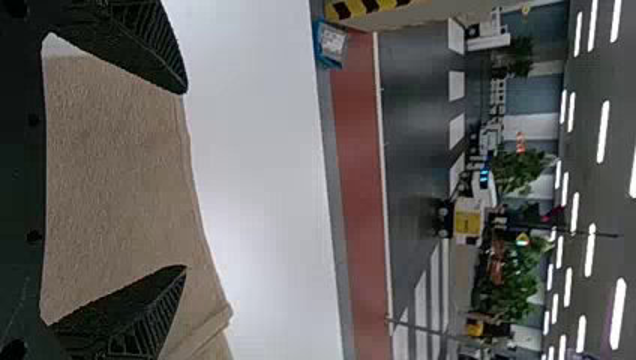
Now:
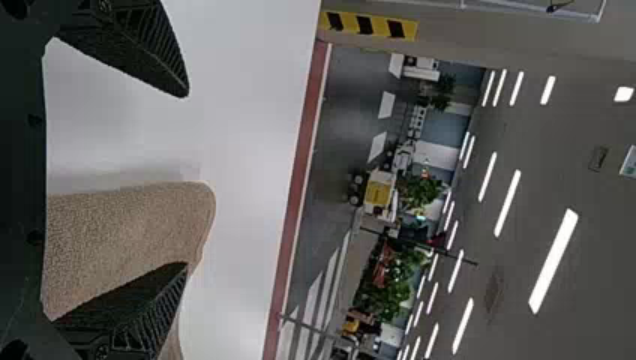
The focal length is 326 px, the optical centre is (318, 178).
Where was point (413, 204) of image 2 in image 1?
[515, 184]
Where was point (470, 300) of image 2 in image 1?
[620, 282]
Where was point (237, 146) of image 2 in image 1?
[236, 68]
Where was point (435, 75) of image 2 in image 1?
[506, 39]
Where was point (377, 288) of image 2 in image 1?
[495, 285]
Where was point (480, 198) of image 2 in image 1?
[600, 159]
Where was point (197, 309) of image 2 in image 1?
[232, 241]
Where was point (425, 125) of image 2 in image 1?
[508, 97]
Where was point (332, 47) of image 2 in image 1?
[377, 35]
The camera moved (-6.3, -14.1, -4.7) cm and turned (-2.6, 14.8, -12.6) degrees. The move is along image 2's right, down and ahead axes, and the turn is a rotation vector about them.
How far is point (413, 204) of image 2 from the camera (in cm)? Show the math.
Same point in image 1: (515, 184)
Lens distortion: small
With the camera's turn undone = (515, 184) rotated by (2.6, -14.8, 12.6) degrees = (410, 199)
Disparity in y = 199 − 204 = -5 px, too small to triangulate
Depth by eye ≈ 935.1 cm
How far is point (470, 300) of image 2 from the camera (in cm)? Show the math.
Same point in image 1: (620, 282)
Lens distortion: small
With the camera's turn undone = (620, 282) rotated by (2.6, -14.8, 12.6) degrees = (467, 295)
Disparity in y = 295 − 300 = -5 px, too small to triangulate
Depth by eye ≈ 666.8 cm
